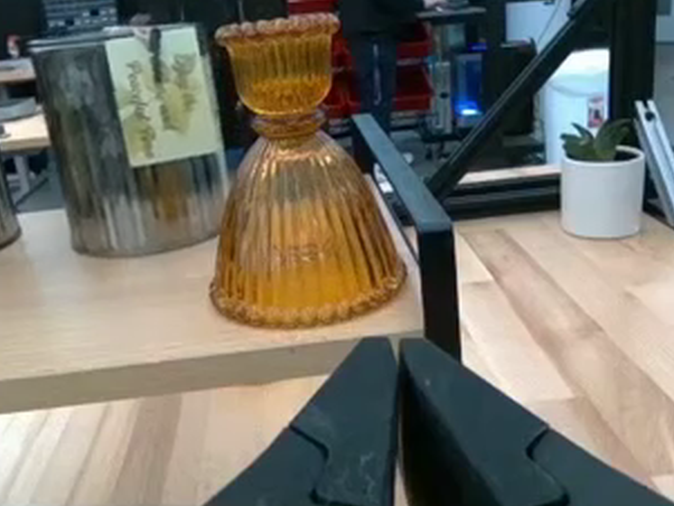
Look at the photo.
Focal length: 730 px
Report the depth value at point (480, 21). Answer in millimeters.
Somewhere near 3341 mm.

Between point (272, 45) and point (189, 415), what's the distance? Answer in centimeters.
About 32.0 cm.

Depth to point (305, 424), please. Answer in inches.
The depth is 3.0 in.

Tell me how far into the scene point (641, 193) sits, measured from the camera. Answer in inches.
27.3 in.

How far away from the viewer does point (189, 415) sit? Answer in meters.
Roughly 0.475 m from the viewpoint.

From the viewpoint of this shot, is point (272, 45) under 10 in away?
yes

